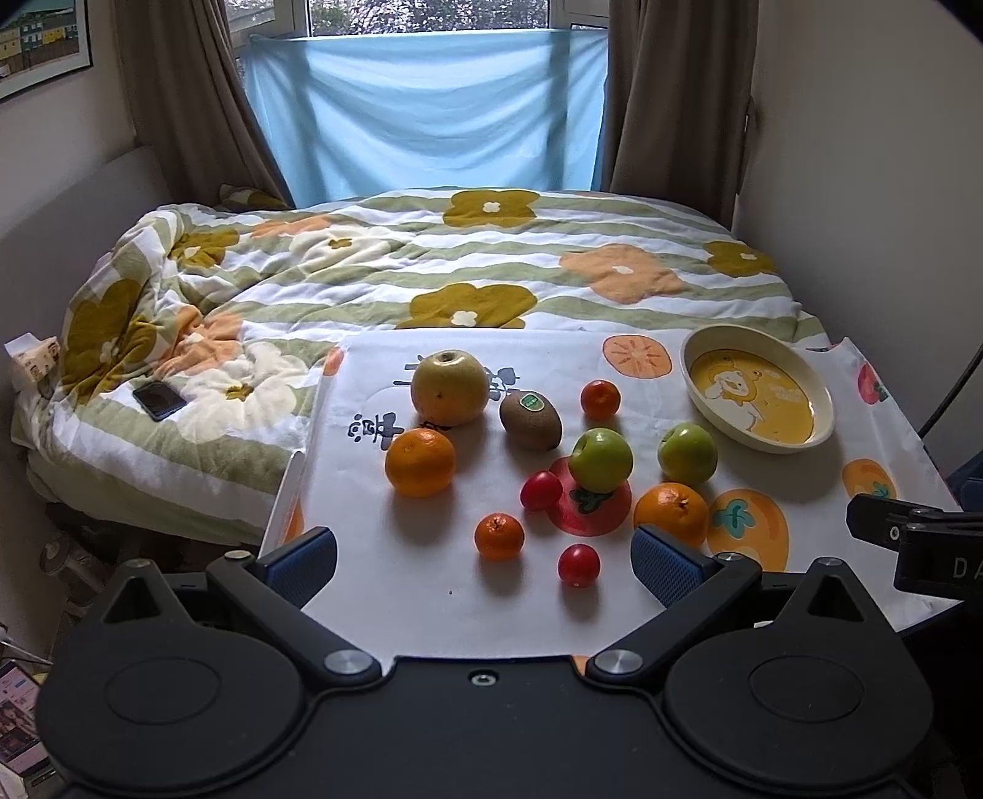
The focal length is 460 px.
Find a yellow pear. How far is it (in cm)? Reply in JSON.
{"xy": [450, 388], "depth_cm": 40.4}
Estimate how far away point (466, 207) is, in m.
1.24
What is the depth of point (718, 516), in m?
0.36
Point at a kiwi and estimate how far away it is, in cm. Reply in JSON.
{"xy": [530, 418], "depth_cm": 39.9}
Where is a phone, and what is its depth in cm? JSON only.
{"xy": [158, 400], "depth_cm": 73.8}
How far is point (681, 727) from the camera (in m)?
0.05
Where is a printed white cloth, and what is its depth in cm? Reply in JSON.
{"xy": [430, 590], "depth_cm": 32.6}
